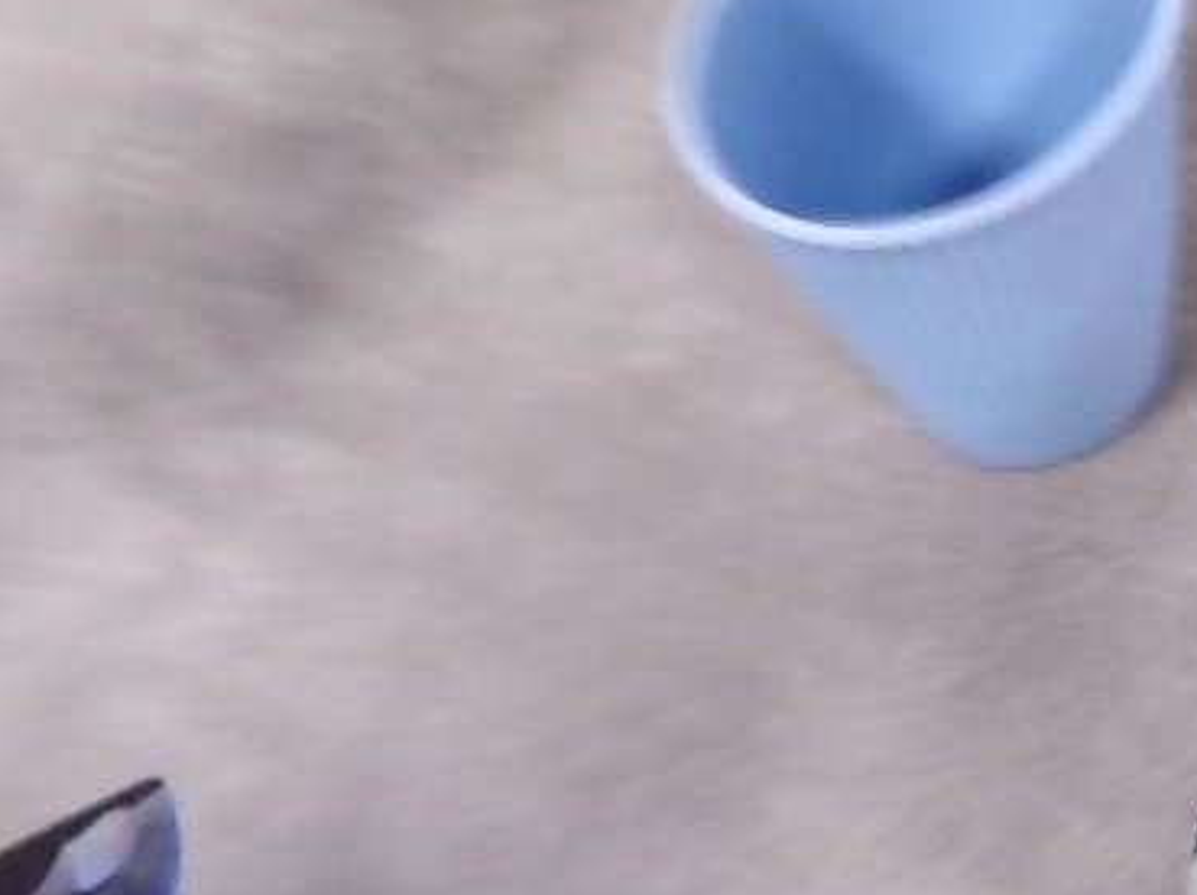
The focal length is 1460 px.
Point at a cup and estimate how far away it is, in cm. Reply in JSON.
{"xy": [945, 124], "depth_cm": 29.8}
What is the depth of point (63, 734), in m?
0.383
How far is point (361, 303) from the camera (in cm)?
40.6
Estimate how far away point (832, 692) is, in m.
0.305
